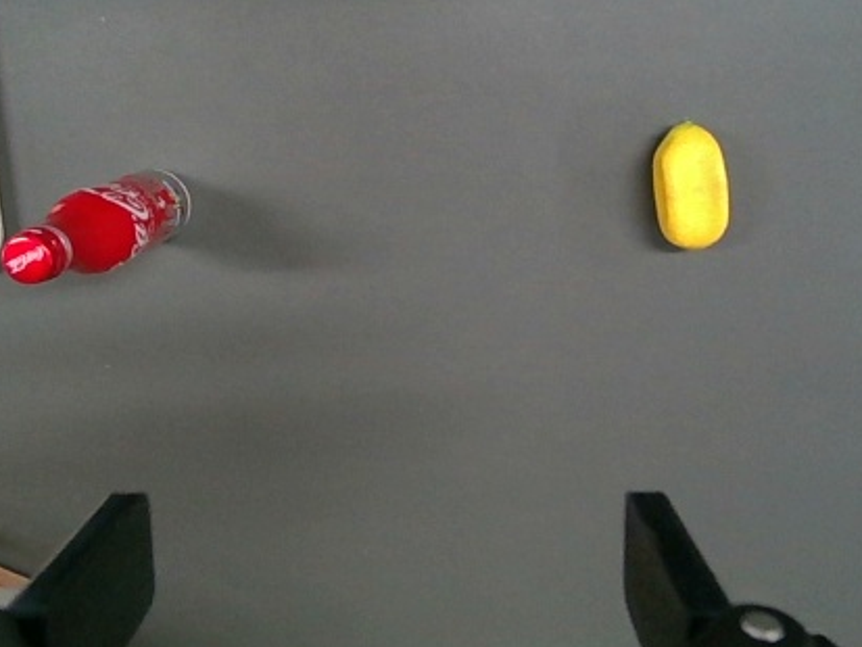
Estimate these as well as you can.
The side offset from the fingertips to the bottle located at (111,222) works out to 177 mm left.
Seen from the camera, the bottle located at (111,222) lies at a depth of 467 mm.
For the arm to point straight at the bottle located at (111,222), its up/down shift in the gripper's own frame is 19 mm up.
